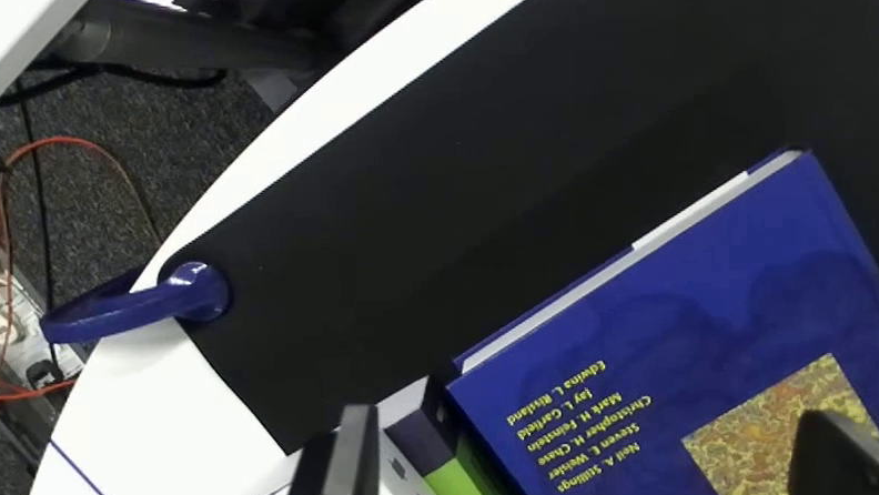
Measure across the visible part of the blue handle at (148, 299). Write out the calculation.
Real size ~ 9.2 cm
Opposite edges: (40, 320), (229, 285)
Size in the image = sqrt((229 - 40)**2 + (320 - 285)**2) = 192 px
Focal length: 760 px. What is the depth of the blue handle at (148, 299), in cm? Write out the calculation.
Distance from the camera = focal length * real size / size in the image = 760 * 9.2 / 192 = 36.4 cm
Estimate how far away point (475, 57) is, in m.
0.337
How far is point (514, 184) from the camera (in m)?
0.353
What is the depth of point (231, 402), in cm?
40.0
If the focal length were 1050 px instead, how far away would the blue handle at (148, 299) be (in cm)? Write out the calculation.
Distance from the camera = focal length * real size / size in the image = 1050 * 9.2 / 192 = 50.3 cm
